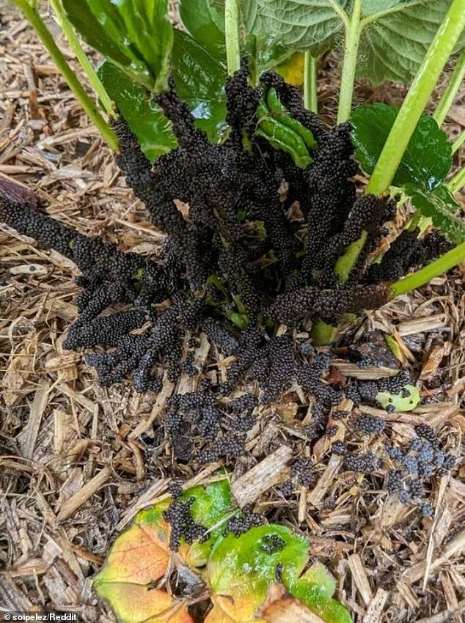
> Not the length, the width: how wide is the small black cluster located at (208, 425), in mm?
28mm.
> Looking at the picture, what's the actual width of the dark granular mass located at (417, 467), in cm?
1.8cm.
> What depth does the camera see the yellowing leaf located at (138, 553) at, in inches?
10.4in.
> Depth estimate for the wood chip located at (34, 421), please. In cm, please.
28.5cm.
